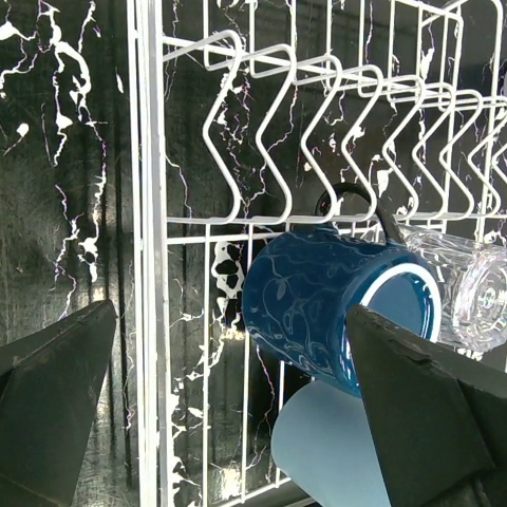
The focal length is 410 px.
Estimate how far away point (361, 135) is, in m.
0.328
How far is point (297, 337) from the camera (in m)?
0.224
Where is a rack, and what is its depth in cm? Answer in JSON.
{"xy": [475, 190], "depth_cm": 40.9}
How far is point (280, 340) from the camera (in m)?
0.239
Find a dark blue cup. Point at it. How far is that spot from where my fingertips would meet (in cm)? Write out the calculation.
Where the fingertips would meet: at (231, 310), depth ≈ 14.9 cm
Dark blue cup: at (312, 274), depth ≈ 22.1 cm
Ahead = object depth − fingertip depth = 22.1 − 14.9 = 7.2 cm
Right of the fingertips ≈ 4.2 cm
Down from the fingertips ≈ -1.0 cm
Straight-line distance = √(ahead² + right² + down²) = √(7.2² + 4.2² + (-1.0)²) = 8.4 cm
